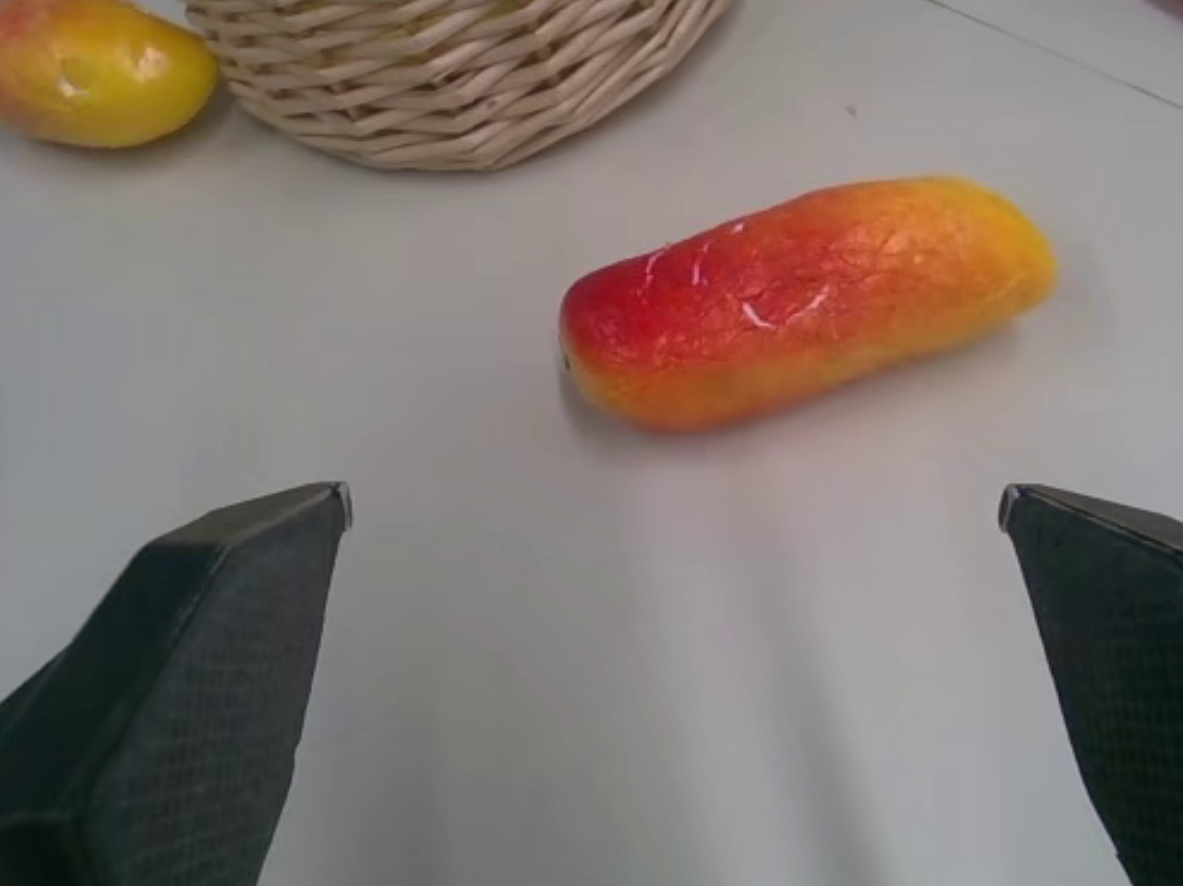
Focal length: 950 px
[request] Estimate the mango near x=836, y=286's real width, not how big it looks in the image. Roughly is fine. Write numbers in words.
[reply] Forty-five millimetres
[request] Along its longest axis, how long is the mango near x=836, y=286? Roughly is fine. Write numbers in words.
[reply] One hundred eleven millimetres
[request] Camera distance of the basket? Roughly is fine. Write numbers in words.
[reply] Two hundred fifty millimetres
